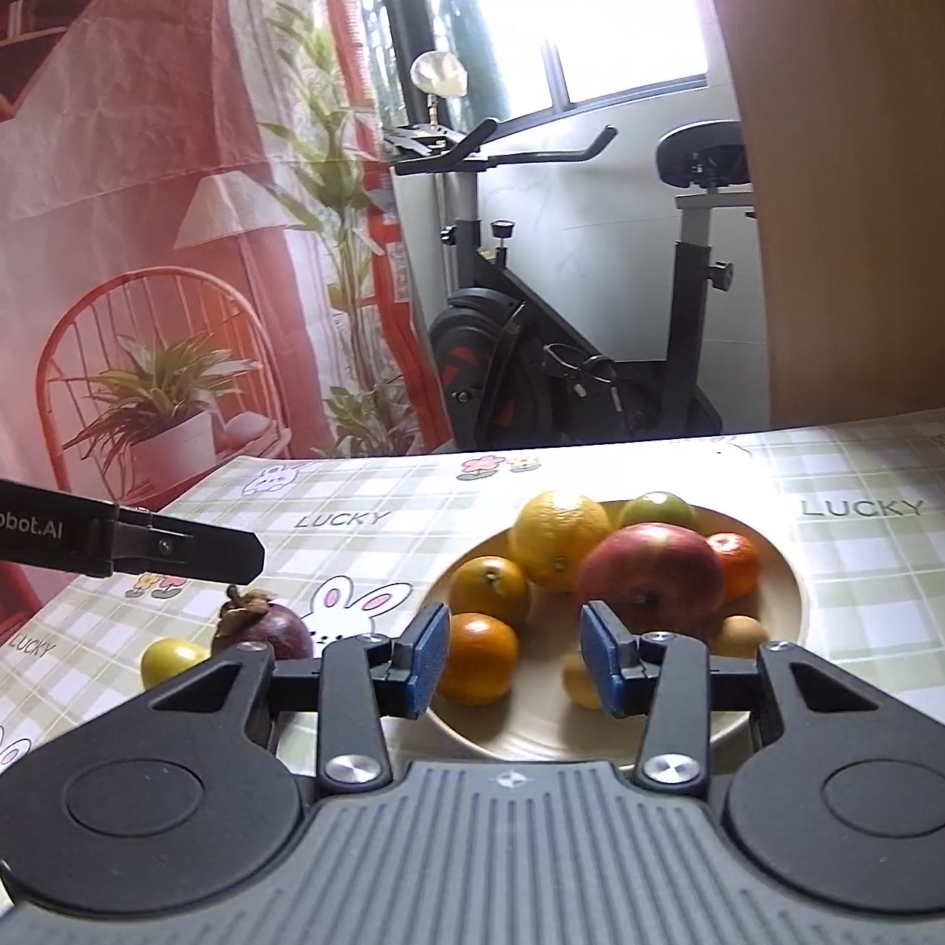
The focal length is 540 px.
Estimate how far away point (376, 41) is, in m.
1.324
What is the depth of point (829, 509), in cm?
31.8
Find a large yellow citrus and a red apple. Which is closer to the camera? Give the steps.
Large yellow citrus: at (559, 533), depth ~ 27.2 cm
Red apple: at (651, 573), depth ~ 21.5 cm
Depths: 21.5 < 27.2
Answer: red apple
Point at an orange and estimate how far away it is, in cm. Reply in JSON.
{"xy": [478, 658], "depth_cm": 22.2}
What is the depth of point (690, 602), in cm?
21.3
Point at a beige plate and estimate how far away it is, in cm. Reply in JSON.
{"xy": [796, 606], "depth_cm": 21.8}
